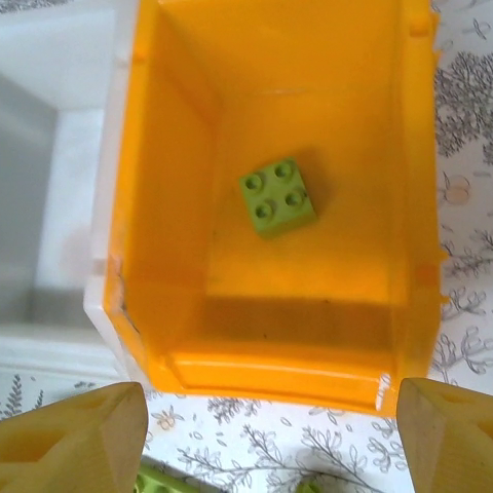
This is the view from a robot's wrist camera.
From the camera's own point of view, is the white bin seen at (32, 82) toward its right or left?
[a] right [b] left
Answer:
[b] left
If the picture loses rows of pixels from its bottom, does the small green brick seen at (274, 190) outlast the green lego seen at (148, 477)?
[a] no [b] yes
Answer:
[b] yes
If something is placed just right of the small green brick seen at (274, 190) in the picture, is it on the side of the small green brick seen at (274, 190) that faces the green lego seen at (148, 477)?
[a] no [b] yes
Answer:
[a] no
To carry something from the green lego seen at (148, 477) over to the small green brick seen at (274, 190), which direction in the camera image does the arm travel, left or right?
[a] right [b] left
Answer:
[a] right
